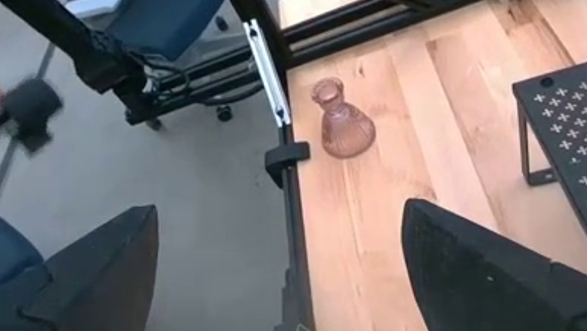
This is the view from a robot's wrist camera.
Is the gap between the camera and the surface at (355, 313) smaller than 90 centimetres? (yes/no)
yes

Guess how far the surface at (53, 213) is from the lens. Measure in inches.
That's 79.5 inches.

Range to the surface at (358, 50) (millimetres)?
Approximately 716 millimetres.

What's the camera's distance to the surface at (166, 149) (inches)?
The surface at (166, 149) sits about 78.1 inches away.

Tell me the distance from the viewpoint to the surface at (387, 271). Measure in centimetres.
Roughly 52.0 centimetres from the viewpoint.

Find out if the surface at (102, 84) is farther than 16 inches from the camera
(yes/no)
yes

